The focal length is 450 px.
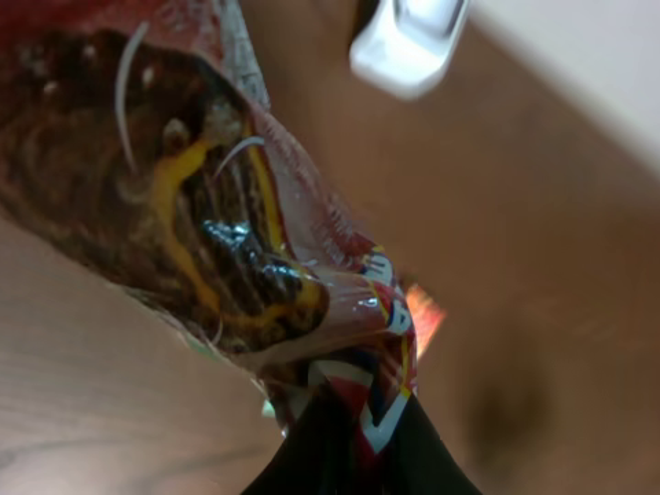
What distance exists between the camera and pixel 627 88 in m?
0.604

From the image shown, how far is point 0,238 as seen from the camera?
310mm

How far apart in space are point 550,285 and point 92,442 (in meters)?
0.521

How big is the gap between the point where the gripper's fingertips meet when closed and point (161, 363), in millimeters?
298

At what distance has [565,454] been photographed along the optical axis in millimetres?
574

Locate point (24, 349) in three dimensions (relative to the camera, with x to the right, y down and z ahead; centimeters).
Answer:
(-20.9, 7.0, 31.5)

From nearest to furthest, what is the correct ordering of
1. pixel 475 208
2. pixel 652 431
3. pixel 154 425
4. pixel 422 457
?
1. pixel 422 457
2. pixel 154 425
3. pixel 475 208
4. pixel 652 431

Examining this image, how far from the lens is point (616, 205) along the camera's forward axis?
63.1cm

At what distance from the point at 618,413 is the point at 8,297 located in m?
0.744

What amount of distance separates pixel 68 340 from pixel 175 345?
0.240 feet

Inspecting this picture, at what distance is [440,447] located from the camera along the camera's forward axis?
0.065m

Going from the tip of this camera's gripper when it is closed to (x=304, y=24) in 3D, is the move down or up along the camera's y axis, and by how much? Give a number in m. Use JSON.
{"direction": "up", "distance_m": 0.240}

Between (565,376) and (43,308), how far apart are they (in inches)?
23.04

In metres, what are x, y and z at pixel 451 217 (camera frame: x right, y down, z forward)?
(0.135, -0.033, 0.487)

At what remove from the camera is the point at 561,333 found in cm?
57.1

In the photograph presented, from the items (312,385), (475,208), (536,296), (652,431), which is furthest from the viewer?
(652,431)

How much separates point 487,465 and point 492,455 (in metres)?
0.013

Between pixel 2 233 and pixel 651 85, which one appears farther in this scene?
pixel 651 85

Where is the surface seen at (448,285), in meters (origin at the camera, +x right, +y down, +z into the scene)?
(0.131, 0.041, 0.484)

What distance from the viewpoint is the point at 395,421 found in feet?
0.237

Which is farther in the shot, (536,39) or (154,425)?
(536,39)

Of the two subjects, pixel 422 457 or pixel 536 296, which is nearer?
pixel 422 457

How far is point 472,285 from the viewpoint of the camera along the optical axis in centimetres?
50.0

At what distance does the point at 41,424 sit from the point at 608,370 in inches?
26.54

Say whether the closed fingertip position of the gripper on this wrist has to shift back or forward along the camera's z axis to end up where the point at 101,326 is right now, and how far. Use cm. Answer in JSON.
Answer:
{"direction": "forward", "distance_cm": 24.1}

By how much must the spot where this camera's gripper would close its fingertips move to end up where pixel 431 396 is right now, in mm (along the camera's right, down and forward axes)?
(104, 126, 377)

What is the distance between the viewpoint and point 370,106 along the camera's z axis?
1.449ft
